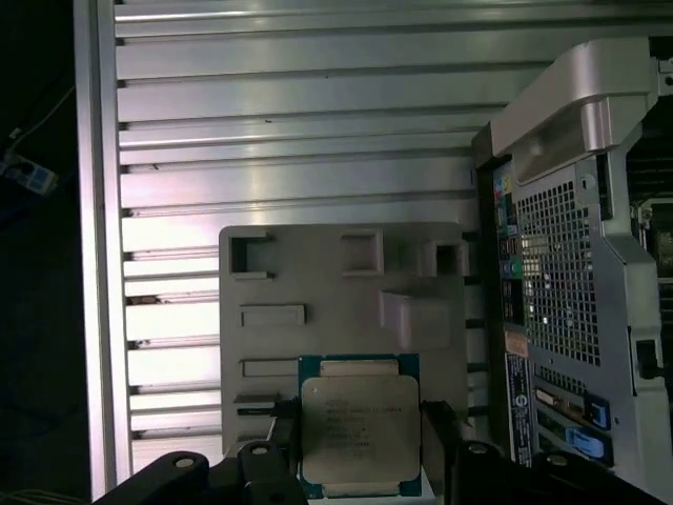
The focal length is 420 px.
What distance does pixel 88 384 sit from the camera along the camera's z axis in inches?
14.27

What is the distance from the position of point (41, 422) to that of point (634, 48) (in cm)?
147.4

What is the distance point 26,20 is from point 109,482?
1.397 metres

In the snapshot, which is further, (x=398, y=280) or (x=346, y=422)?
(x=398, y=280)

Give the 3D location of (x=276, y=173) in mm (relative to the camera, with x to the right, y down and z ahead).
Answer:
(-55, -76, 376)

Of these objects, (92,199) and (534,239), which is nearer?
(534,239)

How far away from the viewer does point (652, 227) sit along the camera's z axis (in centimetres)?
36.4

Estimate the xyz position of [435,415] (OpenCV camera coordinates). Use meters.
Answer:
(0.033, 0.052, 0.136)

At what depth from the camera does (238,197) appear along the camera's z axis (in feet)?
1.228

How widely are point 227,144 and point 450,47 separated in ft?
0.738

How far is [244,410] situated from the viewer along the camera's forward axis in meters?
0.340

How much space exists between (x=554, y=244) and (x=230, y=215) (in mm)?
262

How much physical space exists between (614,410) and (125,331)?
14.57 inches

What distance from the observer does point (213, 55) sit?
37.9cm

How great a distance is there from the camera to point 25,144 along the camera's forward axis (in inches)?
46.06

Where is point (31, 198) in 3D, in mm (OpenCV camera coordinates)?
(-854, -166, 1150)

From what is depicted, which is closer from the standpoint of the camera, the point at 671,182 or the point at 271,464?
the point at 271,464

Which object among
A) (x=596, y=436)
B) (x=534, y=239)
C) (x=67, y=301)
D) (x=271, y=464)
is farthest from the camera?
(x=67, y=301)

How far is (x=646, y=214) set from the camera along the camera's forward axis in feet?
1.197

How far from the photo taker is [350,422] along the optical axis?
0.144m

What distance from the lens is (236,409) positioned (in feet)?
1.110

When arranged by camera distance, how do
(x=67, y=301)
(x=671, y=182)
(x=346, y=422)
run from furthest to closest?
(x=67, y=301) → (x=671, y=182) → (x=346, y=422)

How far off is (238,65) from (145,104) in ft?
0.300
